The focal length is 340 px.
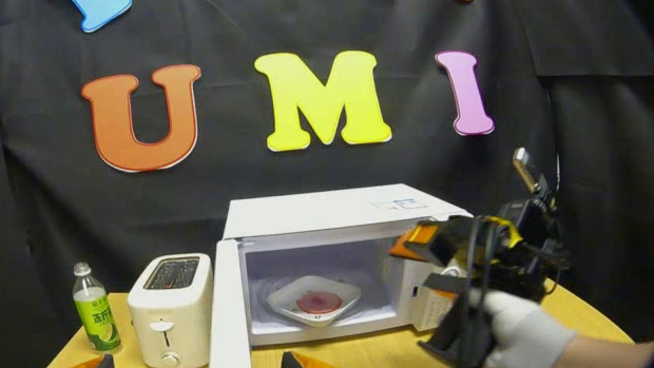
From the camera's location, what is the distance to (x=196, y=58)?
0.755 m

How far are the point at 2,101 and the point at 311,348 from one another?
0.977m

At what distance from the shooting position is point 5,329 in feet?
1.514

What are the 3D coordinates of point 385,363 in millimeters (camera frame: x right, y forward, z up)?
(122, 482, -320)

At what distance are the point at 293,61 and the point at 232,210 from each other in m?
0.493

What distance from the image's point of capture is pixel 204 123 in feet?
2.528

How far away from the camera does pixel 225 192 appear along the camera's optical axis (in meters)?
0.795

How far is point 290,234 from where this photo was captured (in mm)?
472

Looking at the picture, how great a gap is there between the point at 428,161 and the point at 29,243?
3.727ft

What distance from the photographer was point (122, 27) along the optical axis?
67.5 centimetres

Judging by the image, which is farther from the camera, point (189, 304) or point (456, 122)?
point (456, 122)

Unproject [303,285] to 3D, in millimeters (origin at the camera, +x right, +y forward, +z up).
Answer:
(-40, 648, -228)

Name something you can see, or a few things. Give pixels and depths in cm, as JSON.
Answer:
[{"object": "toaster", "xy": [170, 311], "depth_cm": 40.7}, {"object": "microwave", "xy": [341, 260], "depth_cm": 72.7}]

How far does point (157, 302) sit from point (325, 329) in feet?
0.958

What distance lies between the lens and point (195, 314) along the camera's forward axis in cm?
42.9

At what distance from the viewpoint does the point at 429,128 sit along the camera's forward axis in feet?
3.102

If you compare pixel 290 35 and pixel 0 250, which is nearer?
pixel 0 250

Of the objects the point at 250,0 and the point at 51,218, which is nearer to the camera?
the point at 51,218
